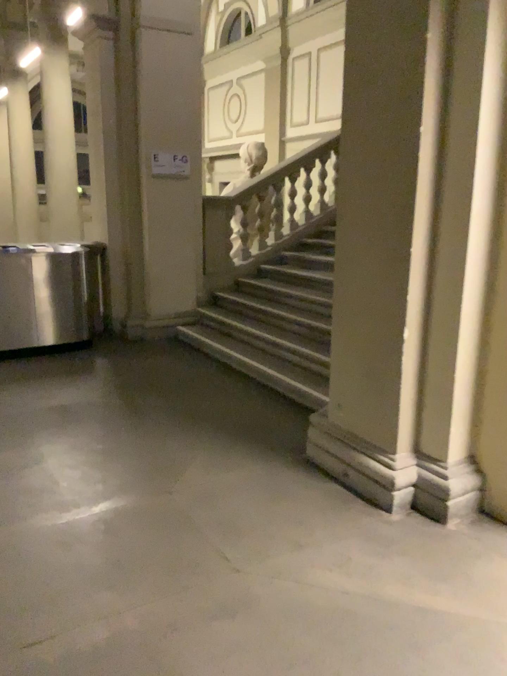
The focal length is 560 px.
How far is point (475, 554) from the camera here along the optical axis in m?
2.42

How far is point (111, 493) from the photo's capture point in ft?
9.43

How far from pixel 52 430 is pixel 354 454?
194 cm

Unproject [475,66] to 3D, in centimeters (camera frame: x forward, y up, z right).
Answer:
(236, 110, 93)

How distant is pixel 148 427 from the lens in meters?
3.72

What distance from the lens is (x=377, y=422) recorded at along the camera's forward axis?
2898 mm

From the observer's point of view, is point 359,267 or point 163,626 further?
point 359,267

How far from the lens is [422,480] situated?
107 inches

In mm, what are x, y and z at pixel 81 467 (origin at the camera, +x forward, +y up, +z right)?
(3156, -765, -954)

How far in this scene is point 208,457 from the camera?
3.31m

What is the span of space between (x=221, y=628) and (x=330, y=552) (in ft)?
2.07

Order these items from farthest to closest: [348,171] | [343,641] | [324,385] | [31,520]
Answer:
[324,385] → [348,171] → [31,520] → [343,641]

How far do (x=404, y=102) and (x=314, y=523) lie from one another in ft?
6.42

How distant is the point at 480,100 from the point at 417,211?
51 cm

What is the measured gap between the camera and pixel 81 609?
6.73 ft

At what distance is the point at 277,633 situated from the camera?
1955 millimetres

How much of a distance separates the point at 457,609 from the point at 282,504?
95 centimetres

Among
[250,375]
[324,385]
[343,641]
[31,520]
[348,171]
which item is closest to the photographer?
[343,641]

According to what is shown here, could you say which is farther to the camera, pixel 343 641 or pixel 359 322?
pixel 359 322

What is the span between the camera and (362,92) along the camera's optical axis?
274 cm

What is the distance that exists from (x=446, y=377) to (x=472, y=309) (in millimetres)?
354

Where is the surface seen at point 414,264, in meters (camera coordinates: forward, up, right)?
(2.61, 0.31, 0.75)

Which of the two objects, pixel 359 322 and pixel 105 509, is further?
pixel 359 322
